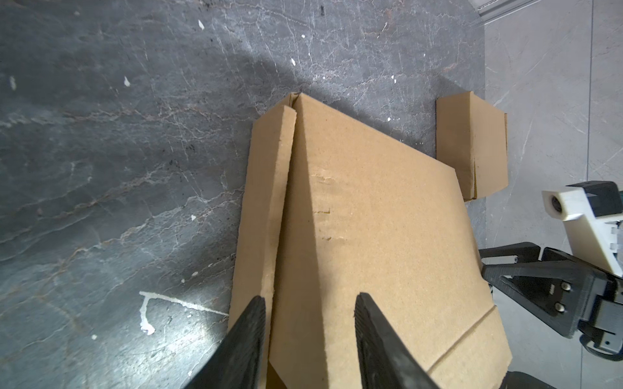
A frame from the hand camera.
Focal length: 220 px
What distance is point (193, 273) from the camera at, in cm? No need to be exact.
14
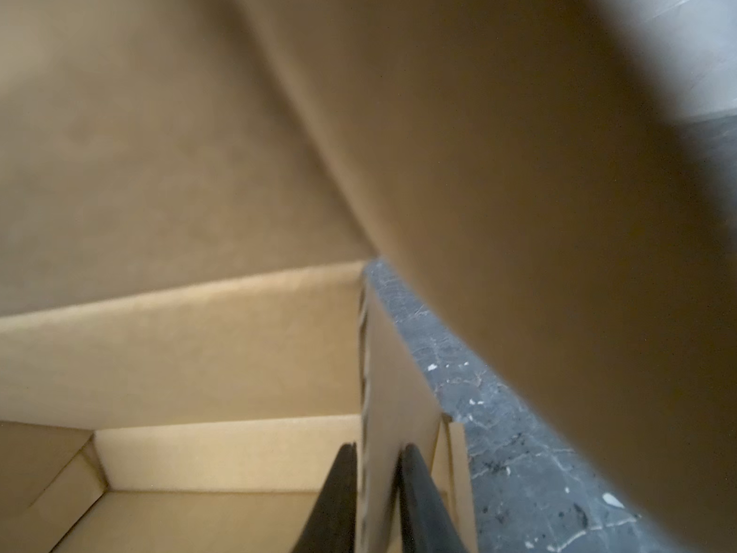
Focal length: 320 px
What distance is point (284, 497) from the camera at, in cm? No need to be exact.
20
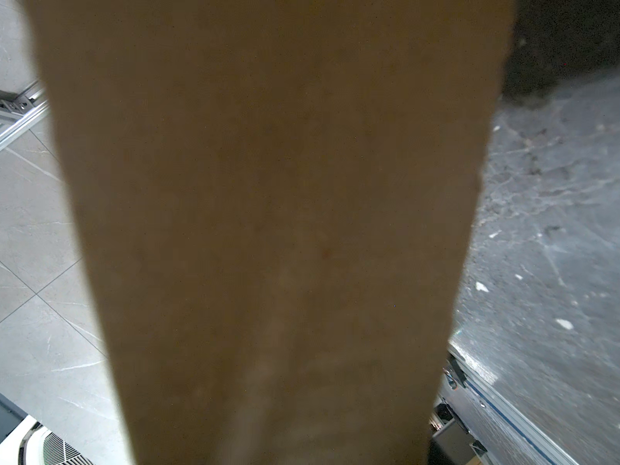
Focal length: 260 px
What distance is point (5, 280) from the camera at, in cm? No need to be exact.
61
